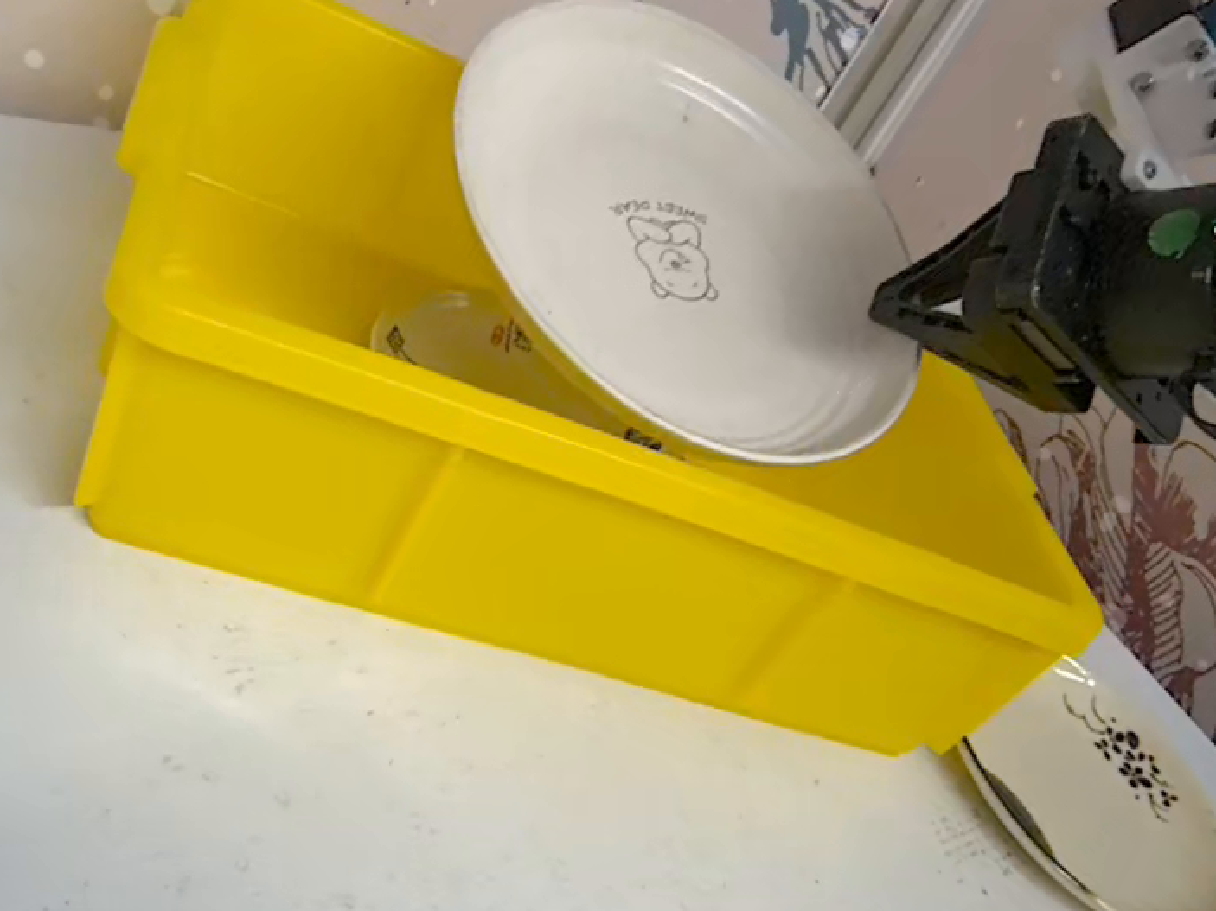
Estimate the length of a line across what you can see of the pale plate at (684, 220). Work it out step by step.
True size ≈ 19.7 cm
Edge pixels: (503, 22), (868, 443)
Size in pixels = √((868 − 503)² + (443 − 22)²) = 557 px
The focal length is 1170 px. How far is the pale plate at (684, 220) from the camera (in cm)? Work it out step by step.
Depth = focal length × true size / size in pixels = 1170 × 19.7 / 557 = 41.4 cm
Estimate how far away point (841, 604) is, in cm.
41.8
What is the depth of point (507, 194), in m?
0.40
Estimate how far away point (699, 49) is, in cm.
47.4
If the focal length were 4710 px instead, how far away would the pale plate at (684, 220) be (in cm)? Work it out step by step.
Depth = focal length × true size / size in pixels = 4710 × 19.7 / 557 = 166.6 cm
